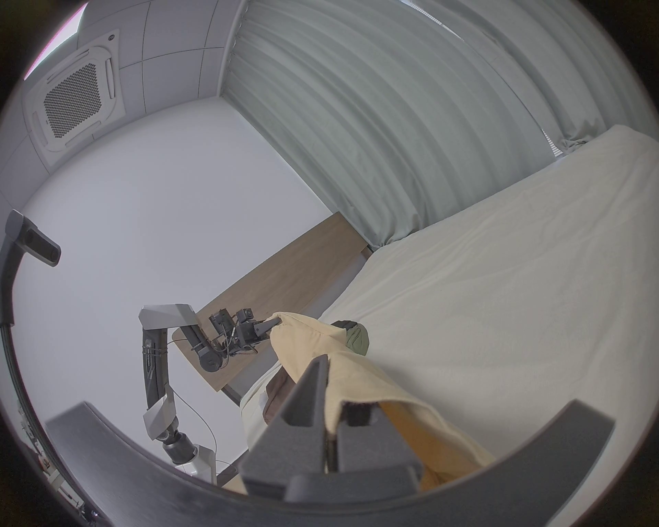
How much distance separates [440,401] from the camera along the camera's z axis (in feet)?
0.75

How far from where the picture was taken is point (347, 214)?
147.4cm

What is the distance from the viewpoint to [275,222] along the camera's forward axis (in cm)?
127.5

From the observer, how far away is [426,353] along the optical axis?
0.34m

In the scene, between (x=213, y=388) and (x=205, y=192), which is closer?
(x=213, y=388)

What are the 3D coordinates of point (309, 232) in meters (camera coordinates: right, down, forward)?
(-0.146, -0.237, 1.310)

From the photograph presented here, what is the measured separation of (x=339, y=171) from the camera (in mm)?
1285

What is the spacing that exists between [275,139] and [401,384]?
6.073ft

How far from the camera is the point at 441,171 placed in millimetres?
859

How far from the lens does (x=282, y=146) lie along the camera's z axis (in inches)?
54.05

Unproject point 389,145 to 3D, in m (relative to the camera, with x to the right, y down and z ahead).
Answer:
(0.380, -0.748, 0.965)

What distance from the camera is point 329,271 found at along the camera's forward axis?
127.4cm

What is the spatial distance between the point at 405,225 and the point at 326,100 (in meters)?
1.04

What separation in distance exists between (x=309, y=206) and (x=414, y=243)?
908 millimetres

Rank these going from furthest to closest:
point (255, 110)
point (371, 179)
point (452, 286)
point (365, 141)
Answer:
1. point (255, 110)
2. point (371, 179)
3. point (365, 141)
4. point (452, 286)

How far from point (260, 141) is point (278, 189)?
0.63m

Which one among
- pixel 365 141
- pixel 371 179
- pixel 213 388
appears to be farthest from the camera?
pixel 371 179

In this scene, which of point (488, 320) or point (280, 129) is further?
point (280, 129)

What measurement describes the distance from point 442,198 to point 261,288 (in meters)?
1.24

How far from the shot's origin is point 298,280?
1147 millimetres

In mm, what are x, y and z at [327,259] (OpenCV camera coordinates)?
(-13, -29, 1299)

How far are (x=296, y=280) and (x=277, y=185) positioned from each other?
83.6cm

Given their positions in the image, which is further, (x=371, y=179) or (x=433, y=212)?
(x=371, y=179)
